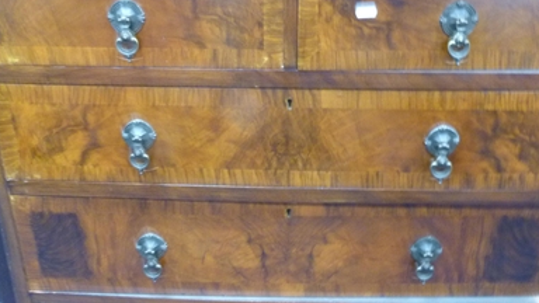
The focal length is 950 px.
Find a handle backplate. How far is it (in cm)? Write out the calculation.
Pixel: (459, 28)
Edges: (458, 63), (459, 0)
Size in the image = sqrt((459 - 458)^2 + (63 - 0)^2) = 63 px
True size: about 9.3 cm
Distance = focal length * true size / size in the image = 950 * 9.3 / 63 = 140.2 cm
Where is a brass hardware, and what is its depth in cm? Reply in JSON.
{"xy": [127, 25], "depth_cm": 141.7}
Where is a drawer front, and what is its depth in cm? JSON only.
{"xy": [299, 135], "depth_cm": 150.1}
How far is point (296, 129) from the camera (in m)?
1.496
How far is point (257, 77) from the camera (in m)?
1.455
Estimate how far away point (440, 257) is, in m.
1.600
